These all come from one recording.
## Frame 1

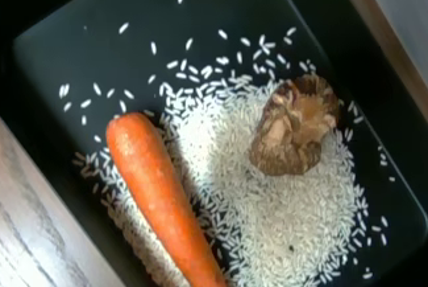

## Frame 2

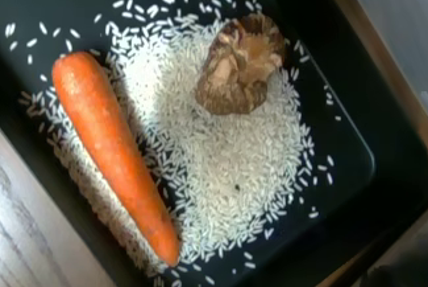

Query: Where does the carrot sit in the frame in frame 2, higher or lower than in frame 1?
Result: higher
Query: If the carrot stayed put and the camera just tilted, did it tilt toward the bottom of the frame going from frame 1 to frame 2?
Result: yes
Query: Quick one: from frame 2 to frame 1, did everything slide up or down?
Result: down
